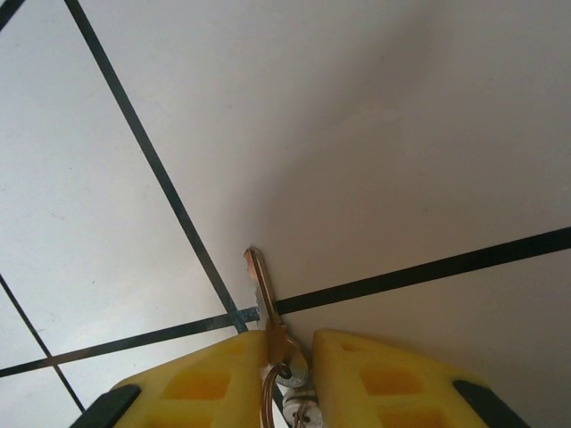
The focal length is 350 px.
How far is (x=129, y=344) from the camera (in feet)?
0.39

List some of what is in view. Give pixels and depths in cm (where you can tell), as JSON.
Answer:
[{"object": "small thin brass-toned metal key", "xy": [264, 295], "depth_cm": 8.9}, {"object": "key ring", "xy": [278, 392]}]

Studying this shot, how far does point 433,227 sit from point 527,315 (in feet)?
0.08

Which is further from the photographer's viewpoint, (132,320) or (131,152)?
(132,320)

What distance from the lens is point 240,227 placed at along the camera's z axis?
3.41 inches

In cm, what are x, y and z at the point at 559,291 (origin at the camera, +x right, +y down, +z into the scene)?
(5.1, 1.4, 6.5)

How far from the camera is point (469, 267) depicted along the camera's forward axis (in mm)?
69

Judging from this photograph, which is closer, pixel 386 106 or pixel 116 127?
pixel 386 106

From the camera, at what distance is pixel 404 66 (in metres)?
0.06

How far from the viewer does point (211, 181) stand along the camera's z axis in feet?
0.28

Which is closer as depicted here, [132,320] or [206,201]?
[206,201]

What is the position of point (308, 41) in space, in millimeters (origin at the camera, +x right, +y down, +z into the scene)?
(4, -34, 67)

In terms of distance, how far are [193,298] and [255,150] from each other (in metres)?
0.05

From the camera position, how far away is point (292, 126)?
0.241ft

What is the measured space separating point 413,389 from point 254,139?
60 mm

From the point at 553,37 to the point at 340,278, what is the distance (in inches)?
2.26

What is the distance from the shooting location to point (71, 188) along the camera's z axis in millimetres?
105

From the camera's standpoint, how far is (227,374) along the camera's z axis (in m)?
0.07
